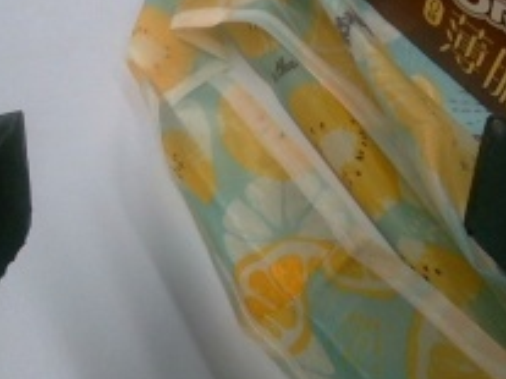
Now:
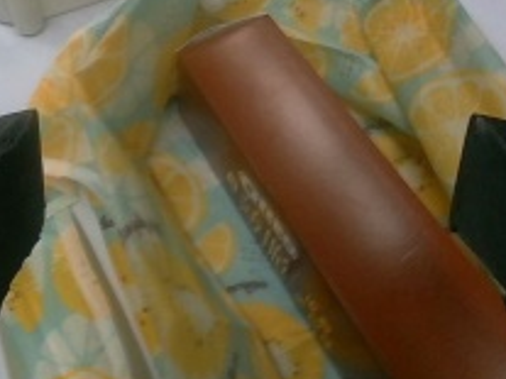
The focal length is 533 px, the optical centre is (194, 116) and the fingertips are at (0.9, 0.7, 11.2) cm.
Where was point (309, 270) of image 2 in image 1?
out of view
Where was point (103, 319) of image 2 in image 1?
[305, 173]
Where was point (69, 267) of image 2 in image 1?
[243, 125]
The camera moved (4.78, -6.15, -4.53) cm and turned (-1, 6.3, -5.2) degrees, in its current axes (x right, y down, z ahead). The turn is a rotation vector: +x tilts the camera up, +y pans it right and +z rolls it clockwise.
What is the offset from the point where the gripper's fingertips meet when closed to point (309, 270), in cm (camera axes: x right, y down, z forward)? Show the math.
In image 1: out of view, so can't triangulate
Estimated depth ≈ 19.3 cm
Right of the camera = (x - centre x) · depth / focal length = (309 - 194) · 19.3 / 533 = 4.2 cm
Down from the camera = (y - centre y) · depth / focal length = (270 - 116) · 19.3 / 533 = 5.6 cm
From the fingertips = (right, down, depth) - fingertips = (4.2, 5.6, 19.3) - (0.9, 0.7, 11.2) = (3.3, 4.9, 8.1) cm
Is that point where the fingertips would close? no
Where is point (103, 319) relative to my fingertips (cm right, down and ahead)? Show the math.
In image 1: (305, 173)
Lens distortion: small
Corrected for the turn = (305, 173) rotated by (1, -6.3, 5.2) degrees = (240, 170)
Disparity in y = 170 - 319 = -149 px
Pixels from centre = 170 - 116 = 54 px
Depth = (focal length · move down - pixels from centre · move ahead) / disparity = (533 · (-6.15) - 54 · (-4.53)) / (-149) = (-3277.95 - (-244.62)) / (-149) = -3033.33 / (-149) = 20.4 cm
Right of the camera = (x - centre x) · depth / focal length = (103 - 194) · 20.4 / 533 = -3.5 cm
Down from the camera = (y - centre y) · depth / focal length = (319 - 116) · 20.4 / 533 = 7.8 cm
From the fingertips = (right, down, depth) - fingertips = (-3.5, 7.8, 20.4) - (0.9, 0.7, 11.2) = (-4.4, 7.1, 9.2) cm
Is that point where the fingertips would close? no
